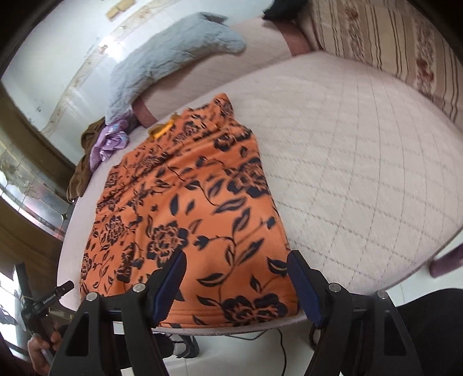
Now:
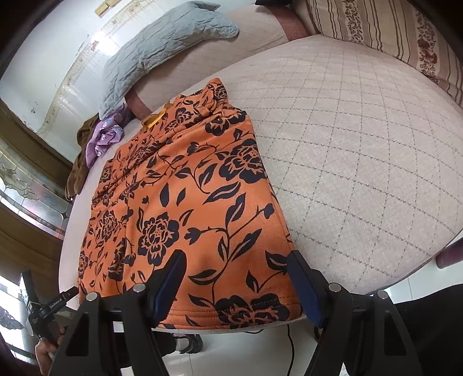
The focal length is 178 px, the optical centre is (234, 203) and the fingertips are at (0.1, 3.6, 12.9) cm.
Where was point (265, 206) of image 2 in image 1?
[267, 218]
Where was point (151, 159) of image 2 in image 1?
[160, 169]
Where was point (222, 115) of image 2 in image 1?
[229, 132]
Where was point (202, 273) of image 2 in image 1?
[210, 276]
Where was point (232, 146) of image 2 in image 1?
[238, 163]
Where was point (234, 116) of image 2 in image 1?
[240, 135]
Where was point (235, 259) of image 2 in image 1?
[240, 264]
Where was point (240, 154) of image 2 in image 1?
[245, 171]
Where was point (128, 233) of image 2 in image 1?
[138, 239]
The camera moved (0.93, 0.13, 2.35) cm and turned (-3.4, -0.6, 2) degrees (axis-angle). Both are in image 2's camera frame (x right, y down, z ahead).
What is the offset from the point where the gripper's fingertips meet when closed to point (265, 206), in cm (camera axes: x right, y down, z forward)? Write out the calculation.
In image 1: (267, 218)
Lens distortion: small
Corrected for the turn = (267, 218) rotated by (3.4, 0.6, -2) degrees = (269, 206)
Parallax in x = 269 - 265 = 4 px, too small to triangulate
Estimated depth ≈ 15.6 cm
Right of the camera = (x - centre x) × depth / focal length = (265 - 234) × 15.6 / 178 = 2.7 cm
Down from the camera = (y - centre y) × depth / focal length = (206 - 203) × 15.6 / 178 = 0.3 cm
Offset = (right, down, depth) - fingertips = (2.7, 0.3, 15.6) - (0.1, 3.6, 12.9) = (2.6, -3.3, 2.7) cm
If I closed now, would that point be between the fingertips? no
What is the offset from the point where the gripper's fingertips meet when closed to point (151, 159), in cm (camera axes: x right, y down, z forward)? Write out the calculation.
In image 1: (160, 169)
Lens distortion: too large to triangulate
Estimated depth ≈ 28.8 cm
Right of the camera ≈ -14.8 cm
Down from the camera ≈ -7.9 cm
Offset = (right, down, depth) - fingertips = (-14.8, -7.9, 28.8) - (0.1, 3.6, 12.9) = (-14.9, -11.5, 15.9) cm
If I closed now, would that point be between the fingertips? no
